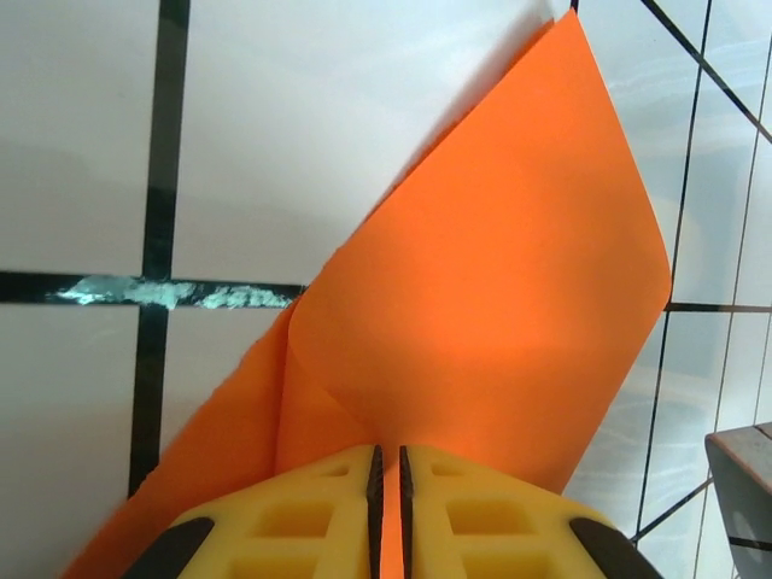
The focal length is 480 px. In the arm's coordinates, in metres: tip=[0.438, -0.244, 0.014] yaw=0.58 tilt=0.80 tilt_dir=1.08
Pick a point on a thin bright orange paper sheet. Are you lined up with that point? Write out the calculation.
Thin bright orange paper sheet: at (475, 326)
Where the gripper would land if it went straight down: (386, 464)
Gap right in the picture ≈ 0.023 m
Gap up in the picture ≈ 0.026 m
Picture right, in the arm's axes = (cos(yaw), sin(yaw)) = (cos(0.58), sin(0.58)) = (0.836, 0.548)
Picture up, in the arm's axes = (-sin(yaw), cos(yaw)) = (-0.548, 0.836)
Move = gap right × picture right + gap up × picture up = 0.023 × (0.836, 0.548) + 0.026 × (-0.548, 0.836) = (0.005, 0.034) m
Target = tip + move = (0.438, -0.244) + (0.005, 0.034) = (0.443, -0.210) m
Length of the move = √(0.005² + 0.034²) = 0.034 m
Lined up (within 0.02 m)? 0.034 ≥ 0.02, so no
